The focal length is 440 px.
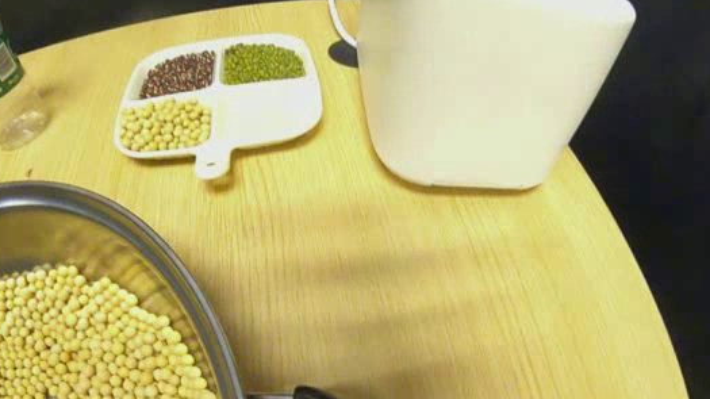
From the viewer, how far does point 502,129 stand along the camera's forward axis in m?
0.22

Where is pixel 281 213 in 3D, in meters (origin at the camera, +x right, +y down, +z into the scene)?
(-0.042, 0.009, 0.249)

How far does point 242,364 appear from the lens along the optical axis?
18.6 centimetres

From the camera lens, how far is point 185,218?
0.24 m

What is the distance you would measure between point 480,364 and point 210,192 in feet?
0.63

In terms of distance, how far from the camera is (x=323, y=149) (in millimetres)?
286

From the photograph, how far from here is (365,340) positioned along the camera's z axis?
0.20 meters

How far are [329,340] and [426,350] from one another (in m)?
0.05

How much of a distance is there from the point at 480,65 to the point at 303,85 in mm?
160

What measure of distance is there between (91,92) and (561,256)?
417 mm

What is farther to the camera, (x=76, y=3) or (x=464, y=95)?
(x=76, y=3)

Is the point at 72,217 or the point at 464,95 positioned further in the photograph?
the point at 464,95

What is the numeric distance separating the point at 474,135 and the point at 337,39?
23.3 centimetres

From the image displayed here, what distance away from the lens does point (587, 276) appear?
231 millimetres

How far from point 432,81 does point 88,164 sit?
24.9 cm

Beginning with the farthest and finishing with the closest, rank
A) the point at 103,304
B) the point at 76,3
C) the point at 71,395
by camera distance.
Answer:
the point at 76,3, the point at 103,304, the point at 71,395

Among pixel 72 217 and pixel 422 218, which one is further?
pixel 422 218

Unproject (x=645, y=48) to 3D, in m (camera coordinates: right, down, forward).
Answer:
(0.427, -0.261, 0.489)

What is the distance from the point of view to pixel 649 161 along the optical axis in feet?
1.79

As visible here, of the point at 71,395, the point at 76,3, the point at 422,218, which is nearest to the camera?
the point at 71,395

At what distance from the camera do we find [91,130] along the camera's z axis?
12.02 inches

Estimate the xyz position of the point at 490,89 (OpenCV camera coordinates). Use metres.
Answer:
(0.066, -0.061, 0.197)

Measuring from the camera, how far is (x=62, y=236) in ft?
0.58
